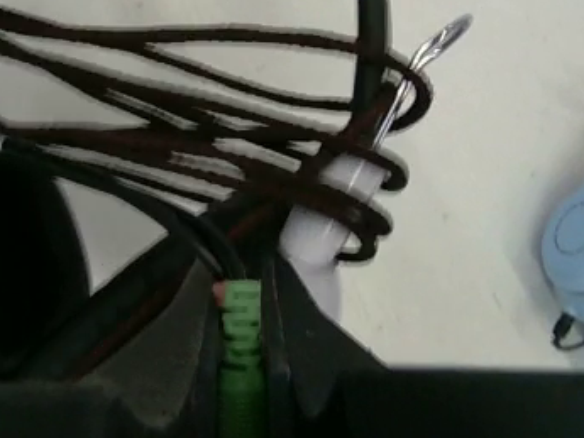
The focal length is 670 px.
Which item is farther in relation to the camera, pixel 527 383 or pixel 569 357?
pixel 569 357

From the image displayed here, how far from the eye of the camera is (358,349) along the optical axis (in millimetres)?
93

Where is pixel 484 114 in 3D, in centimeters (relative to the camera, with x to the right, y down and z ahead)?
(11.9, -6.5, 41.5)

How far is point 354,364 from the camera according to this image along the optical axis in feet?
0.282

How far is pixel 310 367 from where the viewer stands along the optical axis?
85 mm

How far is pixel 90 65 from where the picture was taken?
362 mm

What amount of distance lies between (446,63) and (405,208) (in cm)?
9.3

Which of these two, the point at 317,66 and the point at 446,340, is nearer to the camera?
the point at 317,66

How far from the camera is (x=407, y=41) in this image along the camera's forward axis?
1.316ft

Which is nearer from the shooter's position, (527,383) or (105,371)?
(527,383)

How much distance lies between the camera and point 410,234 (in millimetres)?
408

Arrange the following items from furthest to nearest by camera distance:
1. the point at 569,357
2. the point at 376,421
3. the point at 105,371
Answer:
1. the point at 569,357
2. the point at 105,371
3. the point at 376,421

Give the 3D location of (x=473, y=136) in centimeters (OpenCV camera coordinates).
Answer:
(11.1, -5.2, 41.4)

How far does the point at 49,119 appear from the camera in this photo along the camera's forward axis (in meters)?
0.356

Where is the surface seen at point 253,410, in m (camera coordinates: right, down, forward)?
(-0.006, 0.027, 0.098)

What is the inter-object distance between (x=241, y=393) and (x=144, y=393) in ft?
0.084

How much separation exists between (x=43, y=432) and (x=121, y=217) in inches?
13.62

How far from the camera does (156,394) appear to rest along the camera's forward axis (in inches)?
2.93

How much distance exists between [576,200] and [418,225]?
9.1 cm

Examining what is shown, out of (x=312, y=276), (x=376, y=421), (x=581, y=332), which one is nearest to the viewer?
(x=376, y=421)

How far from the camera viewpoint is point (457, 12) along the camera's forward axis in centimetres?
40.8

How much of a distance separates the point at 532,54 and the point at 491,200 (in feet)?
0.314

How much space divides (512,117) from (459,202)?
63 millimetres
